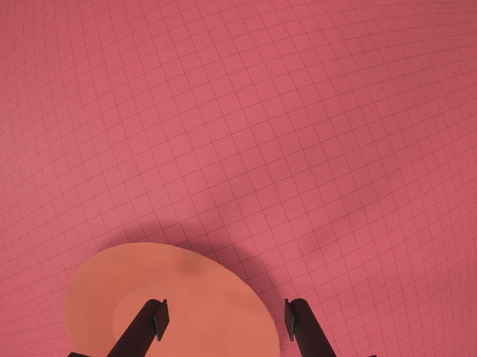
Q: Is my hand nearer to point (410, 327) or to the plate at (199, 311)? Use a full sentence.
A: Of point (410, 327) and the plate, the fingers are closer to the plate.
Q: Is my hand nearer to point (178, 34) or to point (78, 177)? Use a full sentence.
A: Of point (178, 34) and point (78, 177), the fingers are closer to point (78, 177).
